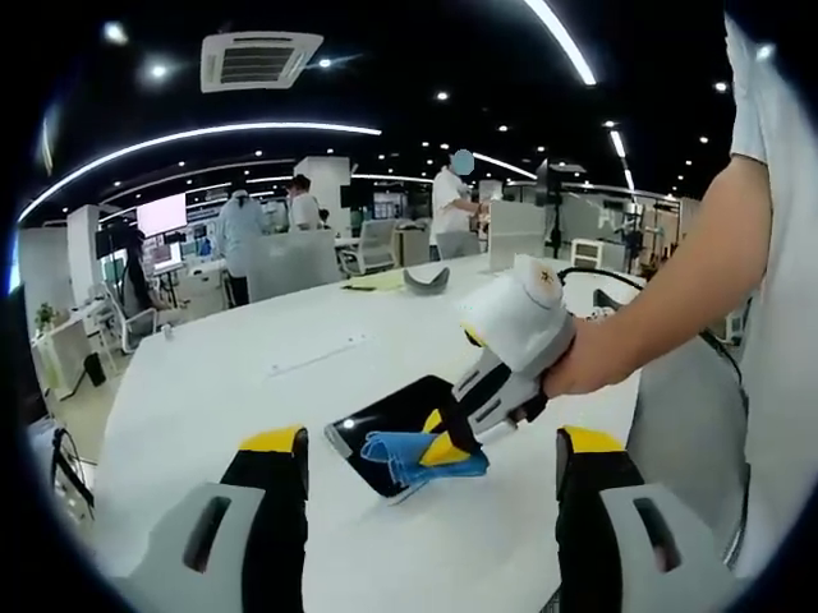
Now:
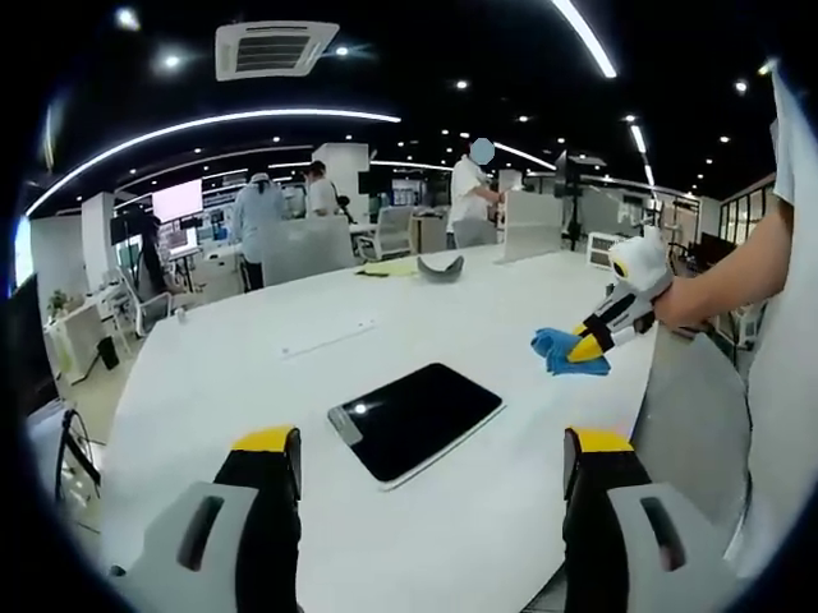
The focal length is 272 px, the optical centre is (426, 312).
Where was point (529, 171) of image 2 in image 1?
[509, 181]
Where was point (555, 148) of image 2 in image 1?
[535, 157]
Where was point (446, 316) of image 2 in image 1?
[435, 327]
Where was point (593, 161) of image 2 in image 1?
[573, 168]
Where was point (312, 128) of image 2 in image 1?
[294, 141]
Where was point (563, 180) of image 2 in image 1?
[544, 189]
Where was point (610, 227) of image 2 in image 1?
[591, 234]
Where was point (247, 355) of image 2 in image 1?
[236, 373]
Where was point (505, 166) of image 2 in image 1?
[485, 176]
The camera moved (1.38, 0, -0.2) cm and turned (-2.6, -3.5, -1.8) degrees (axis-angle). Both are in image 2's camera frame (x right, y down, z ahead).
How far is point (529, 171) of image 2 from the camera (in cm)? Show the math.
In image 1: (509, 181)
Lens distortion: too large to triangulate
Estimated depth: about 497.1 cm
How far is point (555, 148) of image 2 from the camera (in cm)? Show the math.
In image 1: (535, 157)
Lens distortion: too large to triangulate
Estimated depth: about 457.6 cm
